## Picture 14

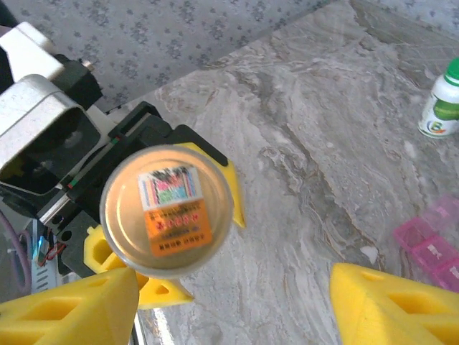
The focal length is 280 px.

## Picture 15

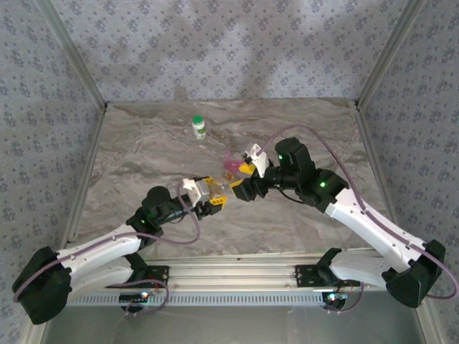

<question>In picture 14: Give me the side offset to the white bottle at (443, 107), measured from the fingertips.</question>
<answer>28.6 centimetres right, approximately.</answer>
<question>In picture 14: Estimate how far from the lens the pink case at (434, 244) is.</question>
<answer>31.3 centimetres.</answer>
